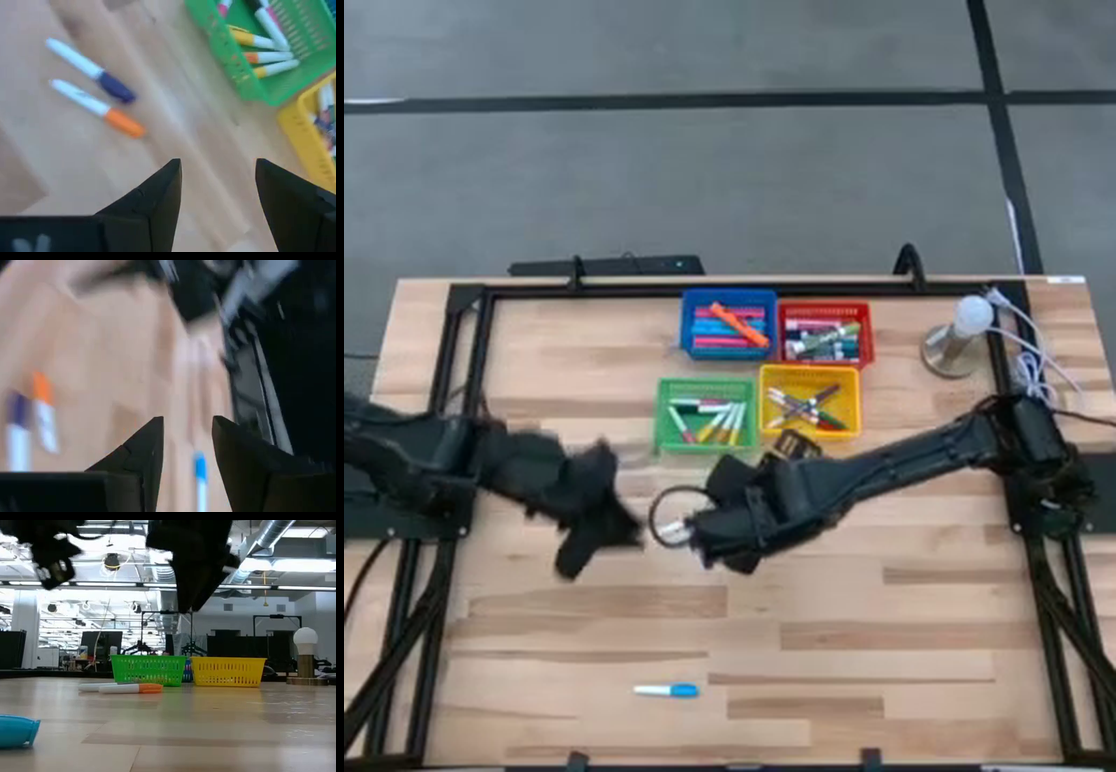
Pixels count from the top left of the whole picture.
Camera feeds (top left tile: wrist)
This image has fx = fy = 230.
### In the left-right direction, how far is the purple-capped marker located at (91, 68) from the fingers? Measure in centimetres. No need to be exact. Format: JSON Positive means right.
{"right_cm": -10}

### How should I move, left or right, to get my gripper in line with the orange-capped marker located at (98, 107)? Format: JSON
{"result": "left"}

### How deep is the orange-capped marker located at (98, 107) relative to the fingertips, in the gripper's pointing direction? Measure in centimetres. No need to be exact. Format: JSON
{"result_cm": 10}

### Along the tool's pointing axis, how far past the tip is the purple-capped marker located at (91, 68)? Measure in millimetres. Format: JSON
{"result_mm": 109}

